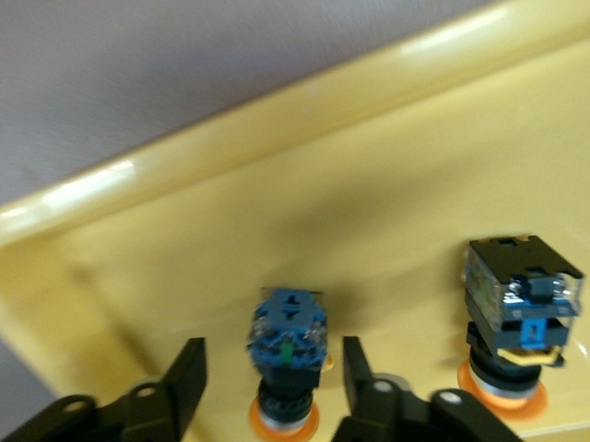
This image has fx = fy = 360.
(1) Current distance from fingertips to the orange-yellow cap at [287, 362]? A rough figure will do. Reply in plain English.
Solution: It's 8 millimeters.
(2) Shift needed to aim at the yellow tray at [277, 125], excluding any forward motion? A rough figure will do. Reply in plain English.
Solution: Slide 4 millimeters to the right and 97 millimeters up.
